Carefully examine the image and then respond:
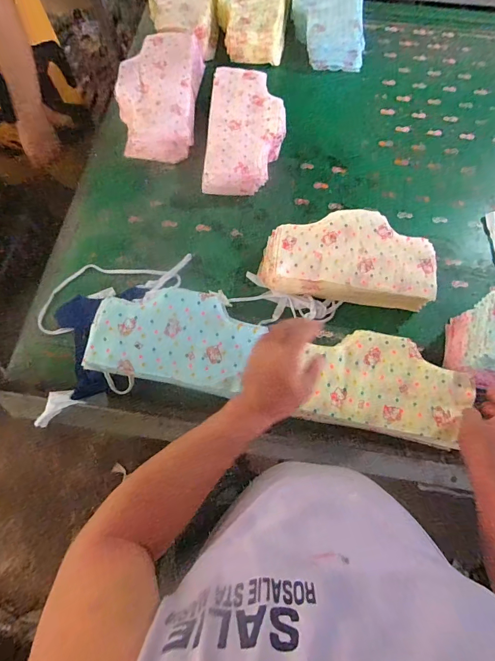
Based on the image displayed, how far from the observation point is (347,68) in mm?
993

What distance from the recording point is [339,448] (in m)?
0.70

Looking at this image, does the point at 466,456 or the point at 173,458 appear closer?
the point at 173,458

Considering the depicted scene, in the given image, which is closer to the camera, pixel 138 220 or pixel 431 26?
pixel 138 220

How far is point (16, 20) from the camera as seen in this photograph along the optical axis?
0.79 m

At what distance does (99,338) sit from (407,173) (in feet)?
2.48

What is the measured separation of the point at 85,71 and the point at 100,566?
2.64 meters

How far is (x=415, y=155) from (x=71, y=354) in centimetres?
89.5

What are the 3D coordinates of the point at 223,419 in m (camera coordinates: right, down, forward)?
(-0.032, 0.119, 0.506)

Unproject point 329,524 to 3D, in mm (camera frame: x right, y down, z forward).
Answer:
(87, 204, 395)

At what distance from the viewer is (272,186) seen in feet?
2.83

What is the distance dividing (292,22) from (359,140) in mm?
425

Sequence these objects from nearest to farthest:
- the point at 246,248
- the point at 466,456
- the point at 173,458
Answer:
the point at 173,458 → the point at 466,456 → the point at 246,248

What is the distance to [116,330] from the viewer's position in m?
0.66

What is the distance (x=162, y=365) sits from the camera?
65.2 cm

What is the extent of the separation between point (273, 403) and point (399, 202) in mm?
591

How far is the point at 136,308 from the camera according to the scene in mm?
671

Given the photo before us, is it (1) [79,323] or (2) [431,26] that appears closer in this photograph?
(1) [79,323]

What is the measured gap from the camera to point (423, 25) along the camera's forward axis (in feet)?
3.46

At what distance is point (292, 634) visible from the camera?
0.25 meters

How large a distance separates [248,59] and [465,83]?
22.35 inches

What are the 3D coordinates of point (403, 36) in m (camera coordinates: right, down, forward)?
(0.433, -0.817, 1.030)

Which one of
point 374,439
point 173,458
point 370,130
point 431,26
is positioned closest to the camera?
point 173,458
